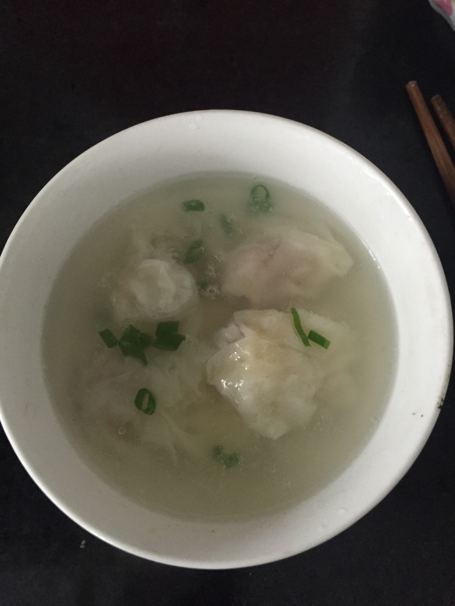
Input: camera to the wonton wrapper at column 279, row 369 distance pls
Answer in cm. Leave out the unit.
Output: 23.5
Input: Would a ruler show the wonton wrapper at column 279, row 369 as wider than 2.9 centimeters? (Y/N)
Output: Y
